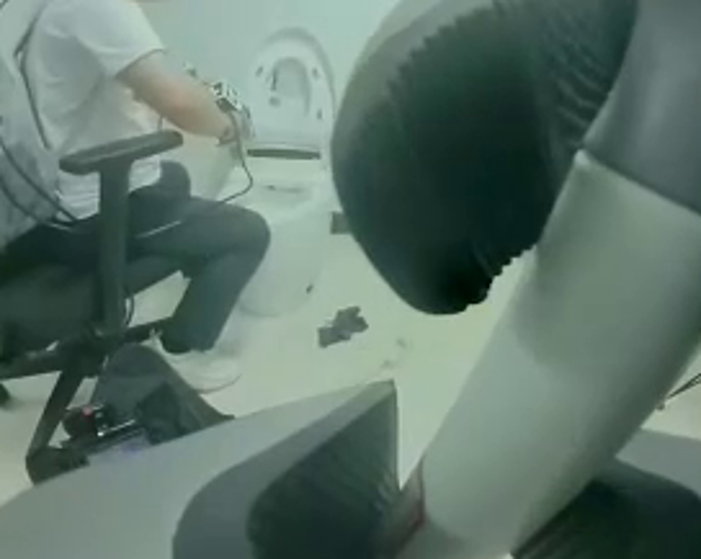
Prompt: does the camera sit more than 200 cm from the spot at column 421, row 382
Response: No

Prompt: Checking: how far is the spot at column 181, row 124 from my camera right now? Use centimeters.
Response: 79.1 cm

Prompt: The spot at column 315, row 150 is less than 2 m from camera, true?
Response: Yes

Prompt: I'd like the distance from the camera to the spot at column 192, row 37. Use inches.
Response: 62.3 in

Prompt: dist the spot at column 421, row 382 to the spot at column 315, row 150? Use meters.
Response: 0.953 m

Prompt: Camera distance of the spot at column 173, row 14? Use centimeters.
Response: 152.8 cm

